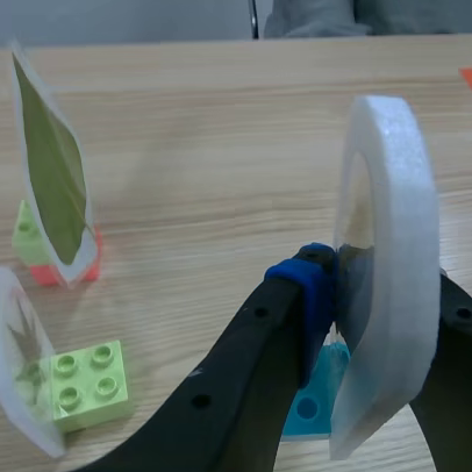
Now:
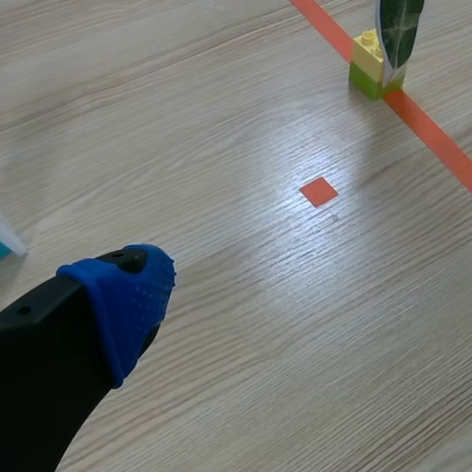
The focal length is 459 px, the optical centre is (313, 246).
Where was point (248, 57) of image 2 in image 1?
[467, 220]
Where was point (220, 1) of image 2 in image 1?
[443, 143]
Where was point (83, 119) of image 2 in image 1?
[266, 238]
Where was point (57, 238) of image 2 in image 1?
hidden
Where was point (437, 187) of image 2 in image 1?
out of view
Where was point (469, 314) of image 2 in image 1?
out of view
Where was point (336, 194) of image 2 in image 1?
out of view
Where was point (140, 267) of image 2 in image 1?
on the gripper
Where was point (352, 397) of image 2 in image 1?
out of view
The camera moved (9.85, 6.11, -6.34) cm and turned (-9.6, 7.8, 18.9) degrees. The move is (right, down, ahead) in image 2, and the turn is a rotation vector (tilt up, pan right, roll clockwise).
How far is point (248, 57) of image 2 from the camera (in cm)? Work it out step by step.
Same point in image 1: (467, 220)
Lens distortion: small
Corrected for the turn = (467, 220) rotated by (9.6, -7.8, -18.9) degrees = (376, 106)
Disparity in x = 376 - 248 = 128 px
Pixels from centre = 376 - 313 = 63 px
Depth = (focal length * move right - pixels from centre * move ahead) / disparity = (459 * 9.85 - 63 * (-6.34)) / 128 = (4521.15 - (-399.42)) / 128 = 4920.57 / 128 = 38.4 cm
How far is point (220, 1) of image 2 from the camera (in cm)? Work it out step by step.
Same point in image 1: (443, 143)
Lens distortion: small
Corrected for the turn = (443, 143) rotated by (9.6, -7.8, -18.9) degrees = (330, 35)
Disparity in x = 330 - 220 = 110 px
Pixels from centre = 330 - 313 = 17 px
Depth = (focal length * move right - pixels from centre * move ahead) / disparity = (459 * 9.85 - 17 * (-6.34)) / 110 = (4521.15 - (-107.78)) / 110 = 4628.93 / 110 = 42.1 cm
